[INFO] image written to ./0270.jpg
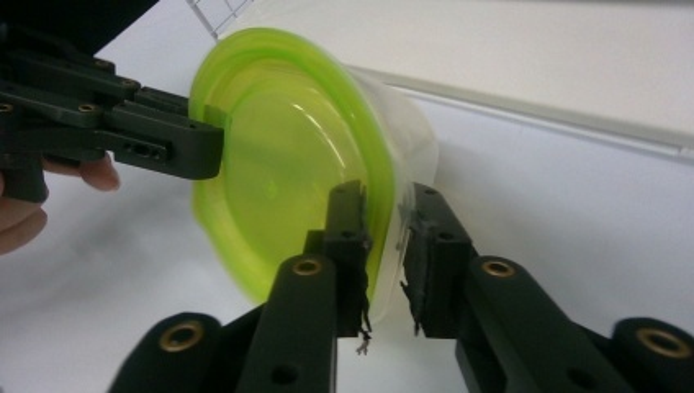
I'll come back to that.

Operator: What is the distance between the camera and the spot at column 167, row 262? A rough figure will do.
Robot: 8 inches
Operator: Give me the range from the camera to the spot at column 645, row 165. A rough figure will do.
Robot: 6 inches
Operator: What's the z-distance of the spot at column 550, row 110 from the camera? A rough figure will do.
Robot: 7 inches
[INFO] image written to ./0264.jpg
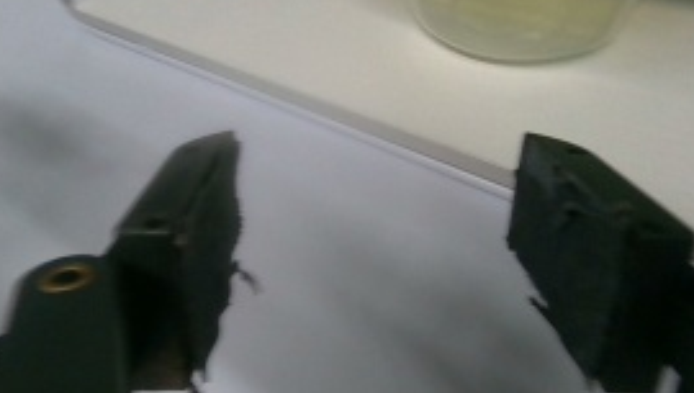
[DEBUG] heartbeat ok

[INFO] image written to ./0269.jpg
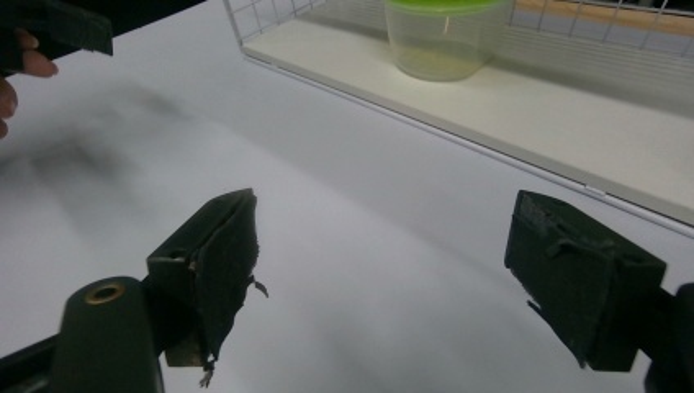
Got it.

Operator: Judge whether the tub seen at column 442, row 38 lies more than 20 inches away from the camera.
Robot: no
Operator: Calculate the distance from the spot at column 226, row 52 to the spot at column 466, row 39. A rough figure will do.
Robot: 10 inches
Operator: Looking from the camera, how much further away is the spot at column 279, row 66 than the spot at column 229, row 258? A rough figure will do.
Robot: 10 inches
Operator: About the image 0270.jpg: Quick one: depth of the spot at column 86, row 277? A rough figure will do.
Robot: 9 inches
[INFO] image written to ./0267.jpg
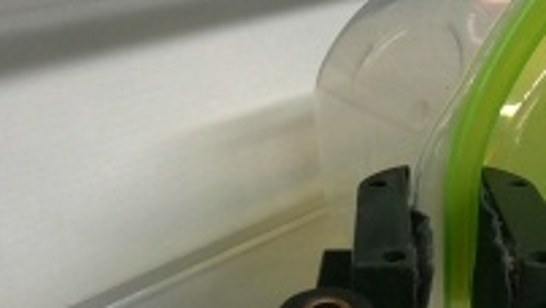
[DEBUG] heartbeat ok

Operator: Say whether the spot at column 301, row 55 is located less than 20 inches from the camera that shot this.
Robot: yes
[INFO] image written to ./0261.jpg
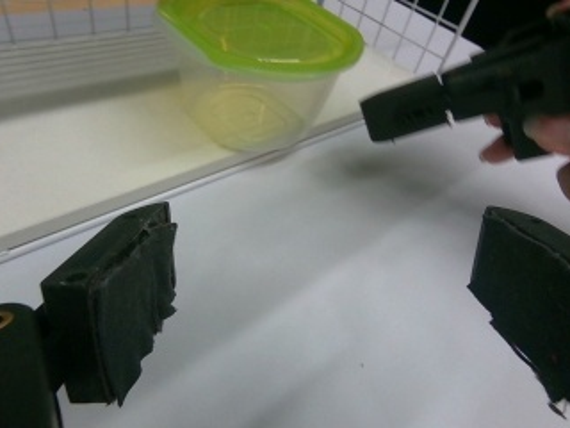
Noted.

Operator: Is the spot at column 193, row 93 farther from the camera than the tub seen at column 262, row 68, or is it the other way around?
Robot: the spot at column 193, row 93
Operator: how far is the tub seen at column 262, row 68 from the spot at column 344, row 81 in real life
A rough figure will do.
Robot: 6 inches
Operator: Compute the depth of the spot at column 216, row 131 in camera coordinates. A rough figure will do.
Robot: 9 inches
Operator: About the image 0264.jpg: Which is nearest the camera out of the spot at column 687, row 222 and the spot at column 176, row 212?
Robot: the spot at column 176, row 212
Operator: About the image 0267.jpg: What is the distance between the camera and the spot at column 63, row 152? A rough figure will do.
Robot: 7 inches
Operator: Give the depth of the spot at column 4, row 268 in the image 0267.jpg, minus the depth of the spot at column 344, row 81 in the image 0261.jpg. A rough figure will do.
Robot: -6 inches
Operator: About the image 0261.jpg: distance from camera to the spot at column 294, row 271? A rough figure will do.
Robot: 8 inches
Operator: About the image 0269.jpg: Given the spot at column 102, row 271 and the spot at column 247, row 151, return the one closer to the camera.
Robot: the spot at column 102, row 271
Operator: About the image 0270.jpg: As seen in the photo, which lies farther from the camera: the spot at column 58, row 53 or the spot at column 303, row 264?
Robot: the spot at column 58, row 53
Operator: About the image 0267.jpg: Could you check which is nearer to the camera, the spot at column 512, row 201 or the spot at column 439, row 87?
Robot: the spot at column 512, row 201
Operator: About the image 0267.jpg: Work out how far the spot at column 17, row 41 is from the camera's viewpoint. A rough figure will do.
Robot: 8 inches
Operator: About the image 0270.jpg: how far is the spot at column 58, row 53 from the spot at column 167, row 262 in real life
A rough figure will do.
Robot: 5 inches
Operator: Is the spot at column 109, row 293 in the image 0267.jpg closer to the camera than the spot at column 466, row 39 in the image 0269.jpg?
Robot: yes
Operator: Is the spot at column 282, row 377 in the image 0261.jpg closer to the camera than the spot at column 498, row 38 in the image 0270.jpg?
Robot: yes
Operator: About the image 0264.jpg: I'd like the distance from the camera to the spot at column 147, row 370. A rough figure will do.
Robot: 3 inches
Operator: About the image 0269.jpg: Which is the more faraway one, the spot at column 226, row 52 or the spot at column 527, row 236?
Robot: the spot at column 226, row 52
